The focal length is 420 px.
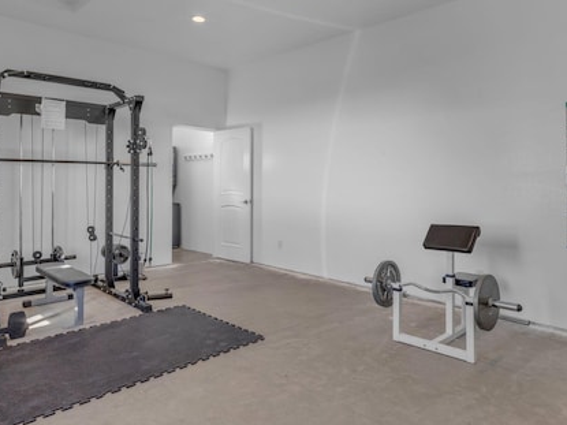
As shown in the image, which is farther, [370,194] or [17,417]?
[370,194]

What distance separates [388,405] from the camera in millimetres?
2337

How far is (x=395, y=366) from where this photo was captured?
2.81 meters

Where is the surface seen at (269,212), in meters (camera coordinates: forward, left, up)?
(5.94, 0.18, 0.01)

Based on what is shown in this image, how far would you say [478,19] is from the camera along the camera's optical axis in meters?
3.79

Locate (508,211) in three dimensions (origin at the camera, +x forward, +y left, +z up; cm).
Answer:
(369, -200, 2)

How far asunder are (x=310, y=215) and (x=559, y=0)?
333cm

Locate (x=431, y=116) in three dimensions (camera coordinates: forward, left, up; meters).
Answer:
(4.18, -1.49, 0.97)

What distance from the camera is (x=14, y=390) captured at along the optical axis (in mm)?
2527

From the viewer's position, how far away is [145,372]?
2.74 metres

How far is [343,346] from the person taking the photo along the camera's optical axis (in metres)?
3.15

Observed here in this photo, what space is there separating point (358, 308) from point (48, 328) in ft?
8.80

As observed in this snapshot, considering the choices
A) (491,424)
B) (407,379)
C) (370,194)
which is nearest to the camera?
(491,424)

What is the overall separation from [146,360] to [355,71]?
3689 mm

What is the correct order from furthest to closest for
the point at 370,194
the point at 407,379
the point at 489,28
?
the point at 370,194 → the point at 489,28 → the point at 407,379

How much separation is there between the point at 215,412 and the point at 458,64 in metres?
3.60

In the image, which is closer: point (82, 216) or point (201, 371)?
point (201, 371)

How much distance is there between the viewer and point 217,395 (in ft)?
8.05

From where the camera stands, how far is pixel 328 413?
2.26 m

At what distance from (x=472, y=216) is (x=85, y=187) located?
4425mm

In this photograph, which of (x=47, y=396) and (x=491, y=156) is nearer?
(x=47, y=396)

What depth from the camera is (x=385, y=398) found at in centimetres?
241

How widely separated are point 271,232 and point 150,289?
1815 mm
